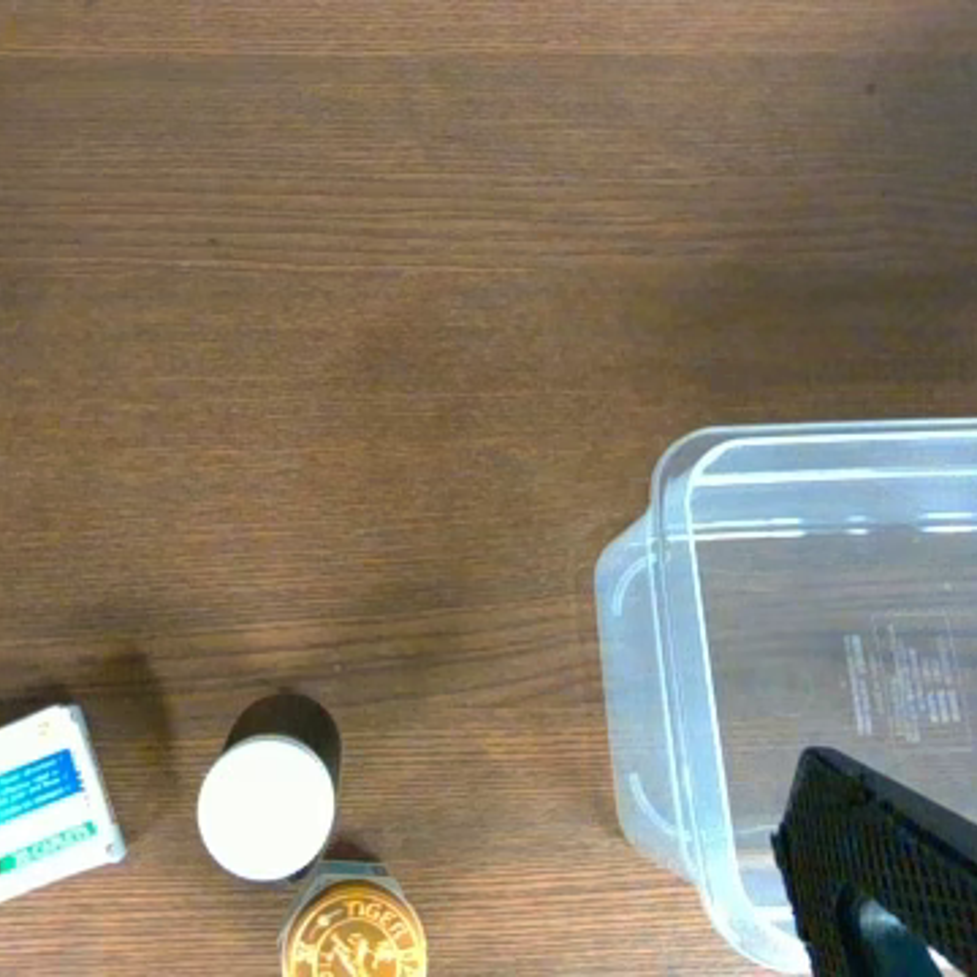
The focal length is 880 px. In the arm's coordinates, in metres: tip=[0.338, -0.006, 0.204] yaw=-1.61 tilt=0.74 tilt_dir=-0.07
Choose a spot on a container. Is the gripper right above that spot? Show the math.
Container: pixel (921, 595)
Going straight down, the gripper lands at: (344, 776)
Offset right in the picture ≈ 0.216 m
Offset up in the picture ≈ 0.063 m
Picture right, in the arm's axes = (cos(yaw), sin(yaw)) = (cos(-1.61), sin(-1.61)) = (-0.039, -0.999)
Picture up, in the arm's axes = (-sin(yaw), cos(yaw)) = (0.999, -0.039)
Move = offset right × picture right + offset up × picture up = 0.216 × (-0.039, -0.999) + 0.063 × (0.999, -0.039) = (0.055, -0.218) m
Target = tip + move = (0.338, -0.006) + (0.055, -0.218) = (0.393, -0.224) m
Length of the move = √(0.055² + (-0.218)²) = 0.225 m
Lined up (within 0.02 m)? 0.225 ≥ 0.02, so no
